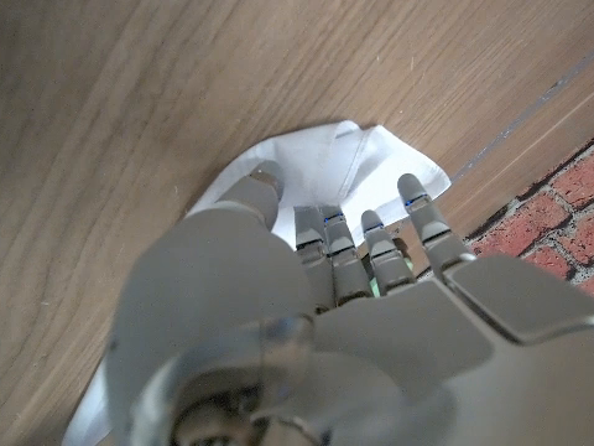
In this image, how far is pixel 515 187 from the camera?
0.954 ft

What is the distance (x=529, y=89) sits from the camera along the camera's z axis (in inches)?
7.19

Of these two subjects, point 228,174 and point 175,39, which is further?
point 228,174

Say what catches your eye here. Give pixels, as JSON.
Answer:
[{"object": "handkerchief", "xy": [331, 156]}]

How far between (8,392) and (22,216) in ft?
0.412

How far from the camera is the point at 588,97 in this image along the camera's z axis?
227 mm

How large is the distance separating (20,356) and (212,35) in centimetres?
17.4

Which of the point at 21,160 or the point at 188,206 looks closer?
the point at 21,160

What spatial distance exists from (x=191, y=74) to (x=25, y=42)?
0.040 metres

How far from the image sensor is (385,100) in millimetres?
137

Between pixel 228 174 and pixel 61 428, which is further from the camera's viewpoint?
pixel 61 428

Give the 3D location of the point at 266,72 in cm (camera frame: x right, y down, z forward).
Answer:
(-1.1, -5.2, 10.5)

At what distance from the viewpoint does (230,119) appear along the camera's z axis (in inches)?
4.38

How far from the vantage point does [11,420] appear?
182 mm

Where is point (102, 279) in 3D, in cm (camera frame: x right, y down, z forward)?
(-9.3, 2.5, 13.8)

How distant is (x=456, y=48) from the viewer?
0.133 meters

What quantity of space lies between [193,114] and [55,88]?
0.124ft

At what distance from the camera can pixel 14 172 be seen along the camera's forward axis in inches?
3.73
